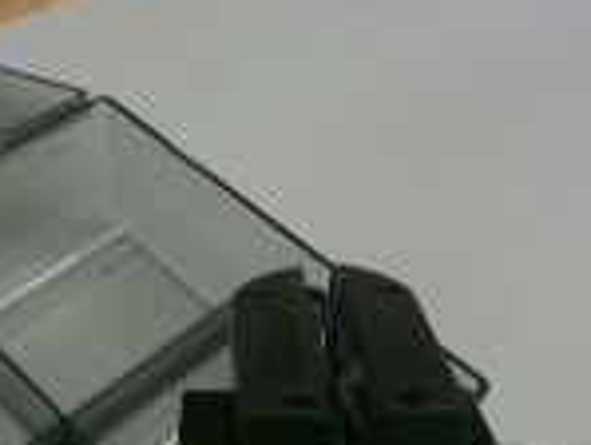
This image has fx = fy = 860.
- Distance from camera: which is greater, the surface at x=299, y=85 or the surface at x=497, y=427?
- the surface at x=299, y=85
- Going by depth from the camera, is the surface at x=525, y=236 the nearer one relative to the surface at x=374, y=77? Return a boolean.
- true
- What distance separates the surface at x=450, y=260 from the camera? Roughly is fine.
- 26 cm
